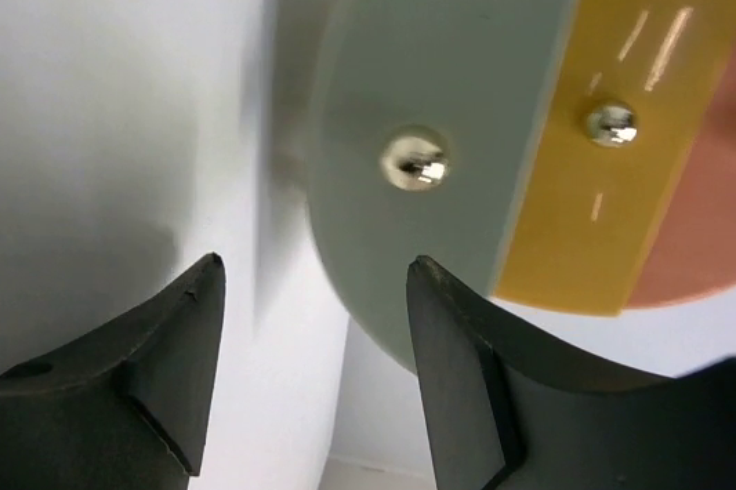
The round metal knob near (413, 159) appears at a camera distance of 178 mm.
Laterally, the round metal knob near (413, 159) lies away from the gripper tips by 32 mm to the right.
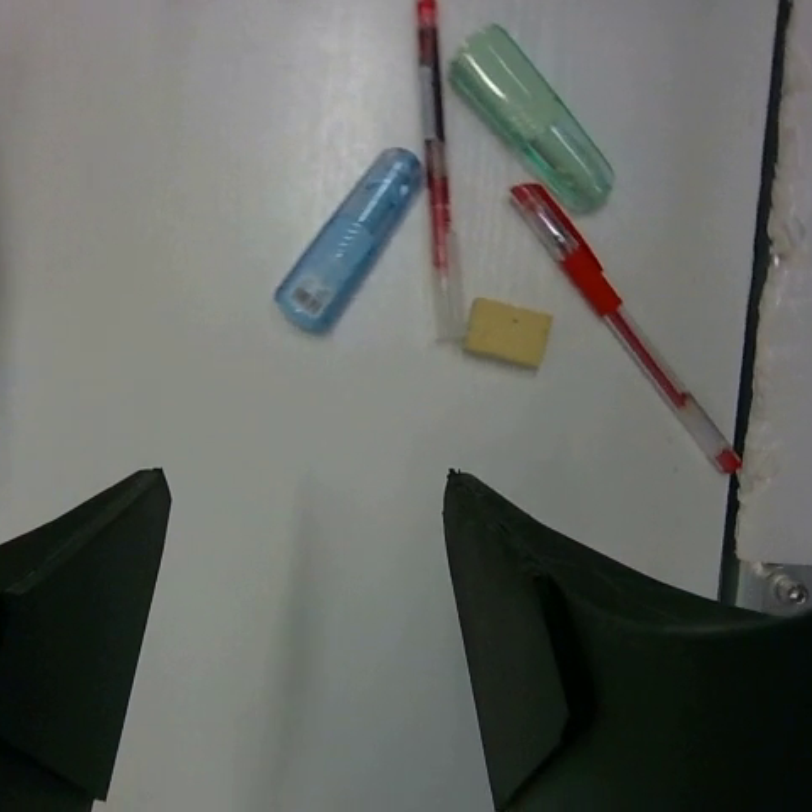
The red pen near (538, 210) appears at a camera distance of 275 mm.
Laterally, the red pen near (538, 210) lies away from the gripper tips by 95 mm to the right.
